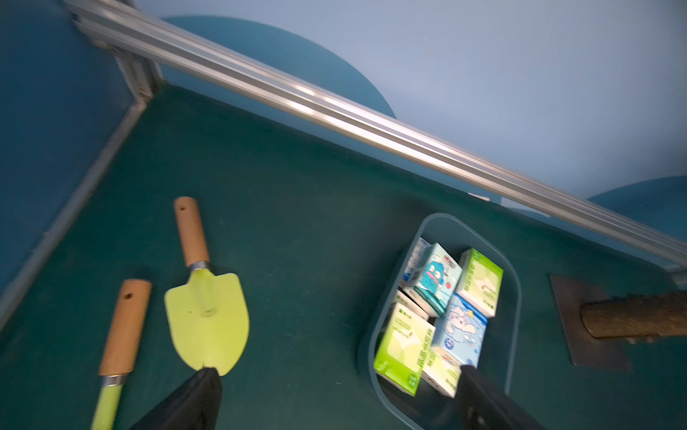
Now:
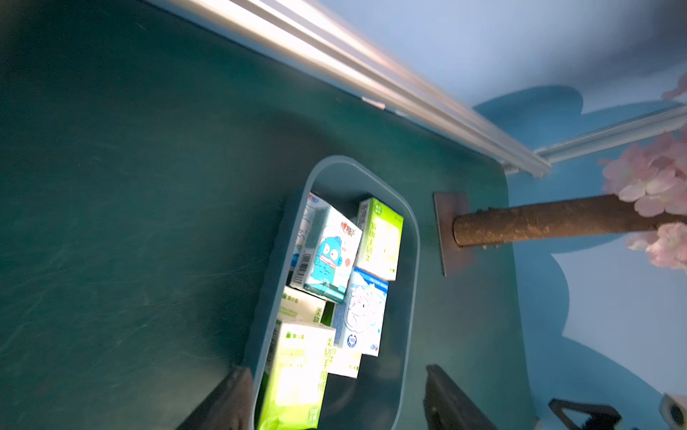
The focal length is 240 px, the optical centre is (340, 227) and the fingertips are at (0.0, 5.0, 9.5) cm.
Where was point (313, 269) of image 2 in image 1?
[421, 278]
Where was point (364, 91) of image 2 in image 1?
[467, 183]
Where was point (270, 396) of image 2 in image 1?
[384, 345]
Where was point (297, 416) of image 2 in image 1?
[401, 373]
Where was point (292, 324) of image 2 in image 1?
[403, 306]
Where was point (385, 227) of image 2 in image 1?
[483, 270]
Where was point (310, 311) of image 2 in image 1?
[417, 309]
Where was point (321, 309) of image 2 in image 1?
[426, 315]
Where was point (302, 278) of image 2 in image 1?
[413, 283]
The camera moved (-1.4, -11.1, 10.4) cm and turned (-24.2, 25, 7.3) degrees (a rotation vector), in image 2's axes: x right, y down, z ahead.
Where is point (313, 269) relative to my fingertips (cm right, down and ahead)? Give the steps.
Same point in image 1: (421, 278)
Lens distortion: small
Without the rotation = (421, 278) rotated by (24.2, -25, -7.3) degrees = (311, 170)
Parallax in y = 170 - 269 = -99 px
Pixels from centre = 170 - 227 = -57 px
Depth = (focal length × move down - pixels from centre × move ahead) / parallax = (240 × (-11.1) - (-57) × 10.4) / (-99) = (-2664 - (-592.8)) / (-99) = -2071.2 / (-99) = 20.9 cm
Right of the camera ≈ -2.3 cm
Down from the camera ≈ 3.4 cm
Offset = (right, down, depth) - fingertips = (-2.3, 3.4, 20.9) - (0.0, 5.0, 9.5) = (-2.3, -1.6, 11.4) cm
Is that point where the fingertips would close? no
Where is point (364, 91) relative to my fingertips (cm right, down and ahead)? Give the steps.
Same point in image 1: (467, 183)
Lens distortion: small, but non-square pixels can throw off triangulation
Estimated depth ≈ 27.6 cm
Right of the camera ≈ 2.8 cm
Down from the camera ≈ -14.6 cm
Offset = (right, down, depth) - fingertips = (2.8, -14.6, 27.6) - (0.0, 5.0, 9.5) = (2.8, -19.6, 18.1) cm
Is that point where the fingertips would close? no
